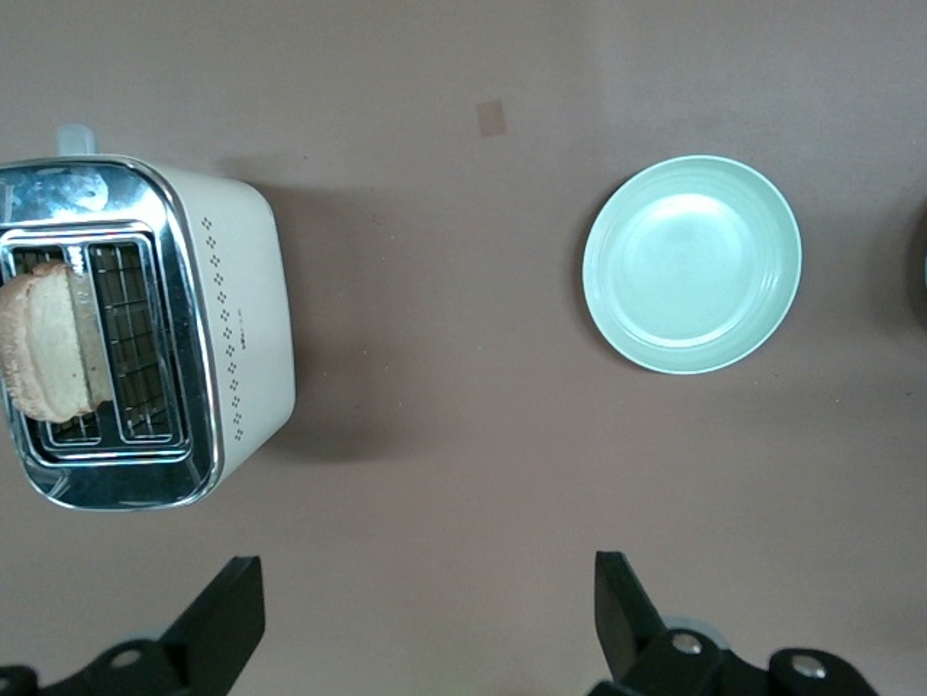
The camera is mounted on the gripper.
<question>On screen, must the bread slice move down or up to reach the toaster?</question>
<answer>up</answer>
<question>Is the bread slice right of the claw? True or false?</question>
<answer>False</answer>
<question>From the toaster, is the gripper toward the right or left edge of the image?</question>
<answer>right</answer>
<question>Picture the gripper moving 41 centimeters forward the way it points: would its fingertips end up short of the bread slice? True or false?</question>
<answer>False</answer>
